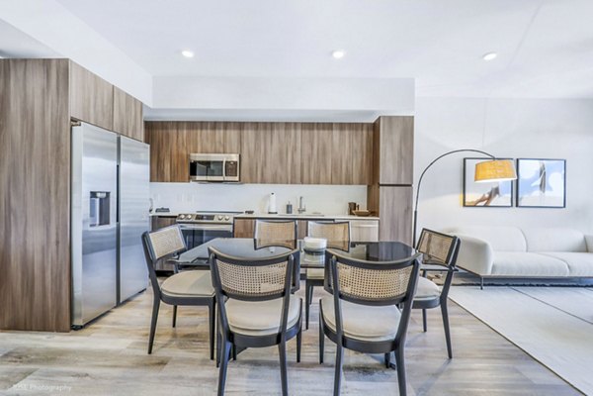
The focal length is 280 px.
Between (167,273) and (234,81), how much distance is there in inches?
112

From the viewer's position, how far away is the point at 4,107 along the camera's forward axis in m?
2.36

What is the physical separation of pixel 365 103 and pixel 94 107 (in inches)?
122

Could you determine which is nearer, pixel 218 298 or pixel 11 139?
pixel 218 298

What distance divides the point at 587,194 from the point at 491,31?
144 inches

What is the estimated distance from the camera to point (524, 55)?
3.13m

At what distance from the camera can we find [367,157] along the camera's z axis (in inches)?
170

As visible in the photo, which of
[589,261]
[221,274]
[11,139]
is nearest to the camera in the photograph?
[221,274]

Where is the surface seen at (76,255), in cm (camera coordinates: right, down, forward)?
(-189, 50, 239)

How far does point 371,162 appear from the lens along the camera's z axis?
14.1 feet

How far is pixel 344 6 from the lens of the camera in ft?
7.59

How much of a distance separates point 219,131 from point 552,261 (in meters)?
4.90

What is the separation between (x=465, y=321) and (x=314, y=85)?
3229mm

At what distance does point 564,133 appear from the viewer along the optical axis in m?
4.48

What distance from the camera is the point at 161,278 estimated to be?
3.88 m

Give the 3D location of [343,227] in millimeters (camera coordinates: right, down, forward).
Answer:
(492, 306, 2924)

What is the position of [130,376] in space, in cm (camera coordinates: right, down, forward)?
(-109, 118, 184)

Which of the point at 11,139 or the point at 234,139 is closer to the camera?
the point at 11,139

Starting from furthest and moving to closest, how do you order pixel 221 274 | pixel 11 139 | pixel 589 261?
1. pixel 589 261
2. pixel 11 139
3. pixel 221 274

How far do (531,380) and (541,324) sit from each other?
114 cm

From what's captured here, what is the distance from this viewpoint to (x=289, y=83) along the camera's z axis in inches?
149

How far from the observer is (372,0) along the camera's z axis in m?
2.24

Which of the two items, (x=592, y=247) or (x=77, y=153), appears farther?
(x=592, y=247)
